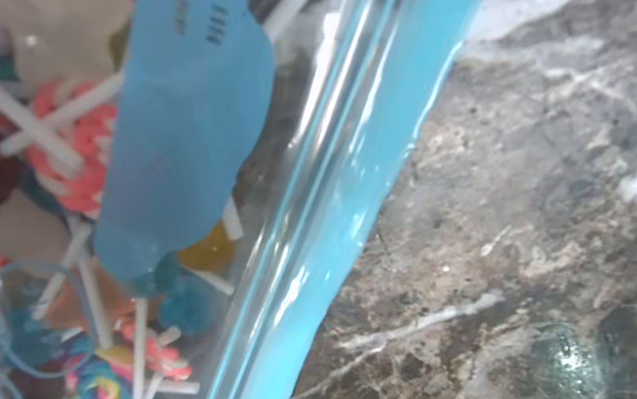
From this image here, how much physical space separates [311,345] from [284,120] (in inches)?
2.51

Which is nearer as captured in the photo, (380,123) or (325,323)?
(380,123)

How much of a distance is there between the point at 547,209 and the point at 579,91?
0.089 ft

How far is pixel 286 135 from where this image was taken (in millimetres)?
111

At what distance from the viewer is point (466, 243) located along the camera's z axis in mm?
125

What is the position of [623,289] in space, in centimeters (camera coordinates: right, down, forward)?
(8.2, 2.3, 13.2)

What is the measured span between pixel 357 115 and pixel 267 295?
51 mm

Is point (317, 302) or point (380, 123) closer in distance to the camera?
point (380, 123)

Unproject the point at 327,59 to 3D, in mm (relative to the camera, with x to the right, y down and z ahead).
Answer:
(2, -27, 104)

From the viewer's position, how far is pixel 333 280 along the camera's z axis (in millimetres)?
128

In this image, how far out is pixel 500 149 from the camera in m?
0.114

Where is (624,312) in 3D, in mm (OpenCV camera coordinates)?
(85, 30, 135)

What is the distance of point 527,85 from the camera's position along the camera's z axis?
0.352 ft

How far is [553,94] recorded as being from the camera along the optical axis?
4.26 inches

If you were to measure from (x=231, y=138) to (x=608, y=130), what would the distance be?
0.277 ft

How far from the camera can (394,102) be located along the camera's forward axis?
0.355ft

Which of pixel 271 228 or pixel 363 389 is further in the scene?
pixel 363 389

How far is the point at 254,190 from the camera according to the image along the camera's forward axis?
0.385ft

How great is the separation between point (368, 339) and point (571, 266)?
57 millimetres

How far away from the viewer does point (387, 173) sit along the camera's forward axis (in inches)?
4.55
